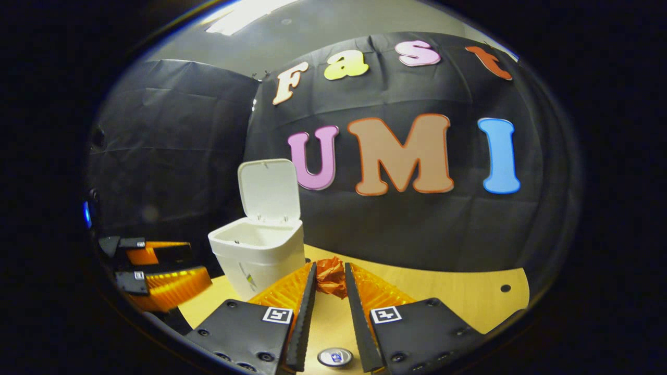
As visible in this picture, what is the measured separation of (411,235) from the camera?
568 millimetres

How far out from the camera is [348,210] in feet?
2.265

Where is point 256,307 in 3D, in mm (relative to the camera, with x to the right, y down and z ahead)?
(-38, 61, 67)

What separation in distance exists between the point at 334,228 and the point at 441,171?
507 millimetres

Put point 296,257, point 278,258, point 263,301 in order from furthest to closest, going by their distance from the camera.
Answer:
1. point 296,257
2. point 278,258
3. point 263,301

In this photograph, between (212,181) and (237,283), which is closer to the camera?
(237,283)

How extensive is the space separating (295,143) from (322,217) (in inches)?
16.64

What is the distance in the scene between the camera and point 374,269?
612 mm

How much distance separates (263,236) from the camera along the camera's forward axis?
1.516 feet

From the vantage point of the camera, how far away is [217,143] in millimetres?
817

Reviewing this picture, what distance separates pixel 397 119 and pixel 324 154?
0.343 m

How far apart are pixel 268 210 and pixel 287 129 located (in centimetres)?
57.0

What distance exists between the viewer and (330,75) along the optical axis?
605 millimetres

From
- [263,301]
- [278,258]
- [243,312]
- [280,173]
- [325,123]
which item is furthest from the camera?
[325,123]

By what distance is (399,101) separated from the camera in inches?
18.77

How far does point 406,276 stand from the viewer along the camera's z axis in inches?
20.88

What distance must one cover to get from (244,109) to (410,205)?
123.8cm

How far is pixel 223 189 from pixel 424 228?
1061mm

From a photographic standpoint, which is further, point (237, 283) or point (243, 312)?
point (237, 283)

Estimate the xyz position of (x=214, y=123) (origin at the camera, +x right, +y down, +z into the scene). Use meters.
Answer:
(-0.700, -0.557, 0.760)

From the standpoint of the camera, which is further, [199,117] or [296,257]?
[199,117]

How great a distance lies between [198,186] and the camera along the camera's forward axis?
0.818m

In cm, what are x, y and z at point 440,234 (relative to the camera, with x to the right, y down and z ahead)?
(38.8, 12.3, 50.8)
